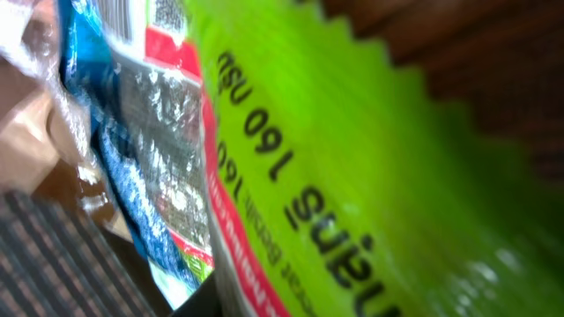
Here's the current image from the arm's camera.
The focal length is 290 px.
> How far does the pale green packet at pixel (x=382, y=219) sit from the gripper fingertips?
about 2.0 inches
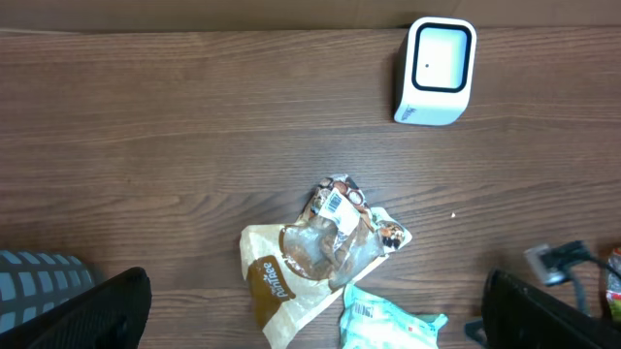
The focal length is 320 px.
> How far does the pale green packet sit from the gripper fingertips?
about 13.0 inches
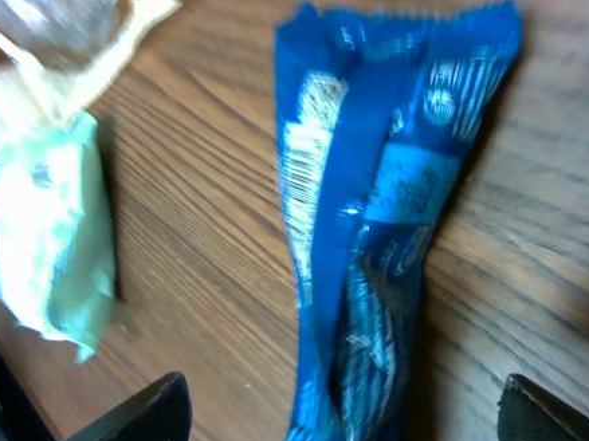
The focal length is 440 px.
> How far does the pale green packet sit from the gripper fingertips?
about 7.8 inches
